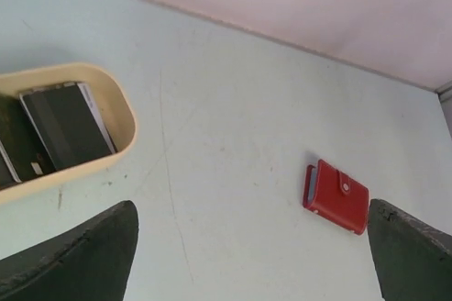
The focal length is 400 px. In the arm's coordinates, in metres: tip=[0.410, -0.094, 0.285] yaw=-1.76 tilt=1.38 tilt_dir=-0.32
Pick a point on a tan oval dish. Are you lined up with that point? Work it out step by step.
Tan oval dish: pixel (126, 128)
Spot straight below the gripper: (87, 294)
Error right in the picture ≈ 0.003 m
Error up in the picture ≈ 0.155 m
Picture right, in the arm's axes = (cos(yaw), sin(yaw)) = (cos(-1.76), sin(-1.76)) = (-0.188, -0.982)
Picture up, in the arm's axes = (-sin(yaw), cos(yaw)) = (0.982, -0.188)
Move = error right × picture right + error up × picture up = 0.003 × (-0.188, -0.982) + 0.155 × (0.982, -0.188) = (0.152, -0.032) m
New position = tip + move = (0.410, -0.094) + (0.152, -0.032) = (0.562, -0.126) m
Length of the move = √(0.152² + (-0.032)²) = 0.155 m
Lined up (within 0.02 m)? 0.155 ≥ 0.02, so no
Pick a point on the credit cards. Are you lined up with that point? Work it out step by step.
Credit cards: pixel (3, 137)
Spot straight below the gripper: (87, 294)
Error right in the picture ≈ -0.096 m
Error up in the picture ≈ 0.115 m
Picture right, in the arm's axes = (cos(yaw), sin(yaw)) = (cos(-1.76), sin(-1.76)) = (-0.188, -0.982)
Picture up, in the arm's axes = (-sin(yaw), cos(yaw)) = (0.982, -0.188)
Move = error right × picture right + error up × picture up = -0.096 × (-0.188, -0.982) + 0.115 × (0.982, -0.188) = (0.131, 0.073) m
New position = tip + move = (0.410, -0.094) + (0.131, 0.073) = (0.541, -0.021) m
Length of the move = √(0.131² + 0.073²) = 0.150 m
Lined up (within 0.02 m)? 0.150 ≥ 0.02, so no
